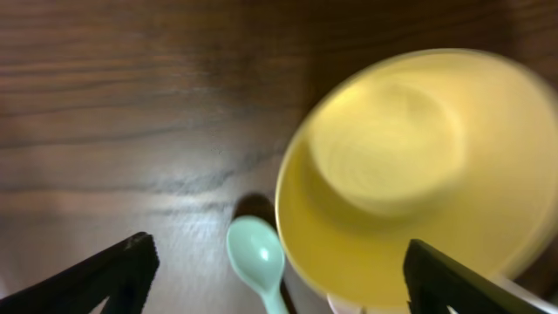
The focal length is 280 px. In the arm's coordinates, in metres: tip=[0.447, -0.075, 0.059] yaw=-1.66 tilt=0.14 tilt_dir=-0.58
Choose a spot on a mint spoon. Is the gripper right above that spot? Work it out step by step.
Mint spoon: at (257, 254)
Where the gripper would land: (268, 181)
Offset right in the picture ~ -0.006 m
Offset up in the picture ~ -0.045 m
Picture right, in the arm's axes = (cos(yaw), sin(yaw)) = (cos(-1.66), sin(-1.66)) = (-0.089, -0.996)
Picture up, in the arm's axes = (-sin(yaw), cos(yaw)) = (0.996, -0.089)
Move = offset right * picture right + offset up * picture up = -0.006 * (-0.089, -0.996) + (-0.045) * (0.996, -0.089) = (-0.044, 0.010) m
New position = tip + move = (0.447, -0.075) + (-0.044, 0.010) = (0.403, -0.065) m
Distance to move = sqrt((-0.044)**2 + 0.010**2) = 0.045 m
Lined up (within 0.02 m)? 0.045 >= 0.02, so no
